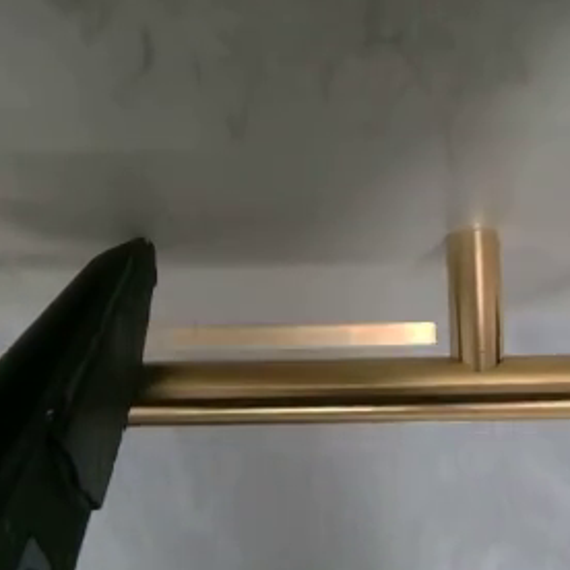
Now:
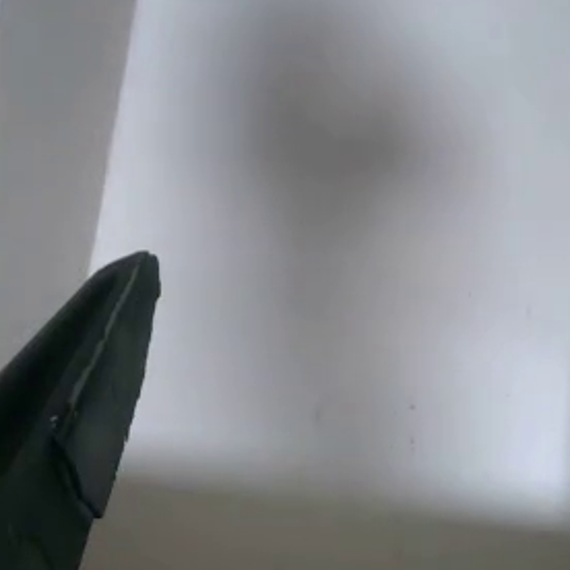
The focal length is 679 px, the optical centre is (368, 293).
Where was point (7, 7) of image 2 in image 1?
out of view
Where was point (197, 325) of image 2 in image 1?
out of view
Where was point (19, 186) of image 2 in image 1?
out of view
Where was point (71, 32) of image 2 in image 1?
out of view
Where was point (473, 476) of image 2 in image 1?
out of view
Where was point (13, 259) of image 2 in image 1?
out of view
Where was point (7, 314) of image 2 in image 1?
out of view
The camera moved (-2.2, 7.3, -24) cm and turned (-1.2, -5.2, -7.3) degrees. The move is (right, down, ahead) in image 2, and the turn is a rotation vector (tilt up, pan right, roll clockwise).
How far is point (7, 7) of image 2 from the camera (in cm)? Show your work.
Match in image 1: out of view, so can't triangulate
Depth ≈ 30.2 cm
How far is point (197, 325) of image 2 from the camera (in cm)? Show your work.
Match in image 1: out of view, so can't triangulate
Depth ≈ 41.5 cm
